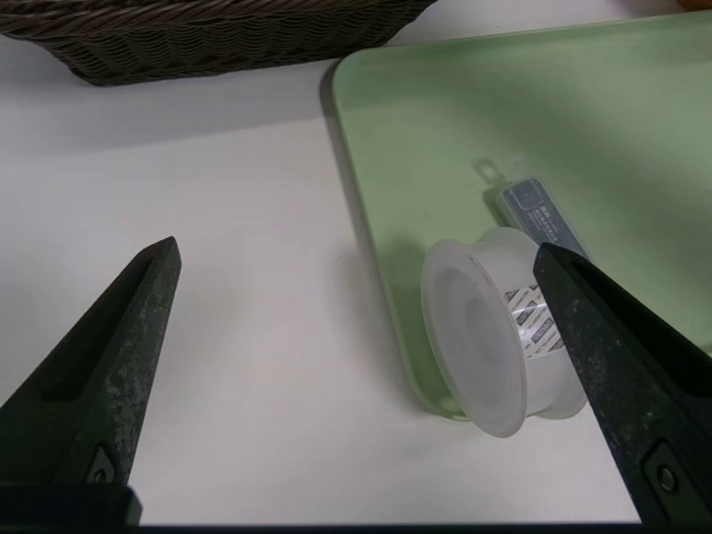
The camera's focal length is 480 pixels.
Is the camera more than 20 cm away from pixel (221, 119)? True or false?
Answer: True
what is distance of pixel (107, 269) to the camera
Report lengths in centimetres. Reply in plain English.
Answer: Pixel (107, 269) sits about 28.7 cm away.
Which has the larger depth value, pixel (632, 129) or pixel (283, 167)? Reply in plain English.
Answer: pixel (632, 129)
Can you tell how far pixel (149, 118) is from the camera, in centimetres? Reply in plain English.
Answer: It's about 32.2 cm away.
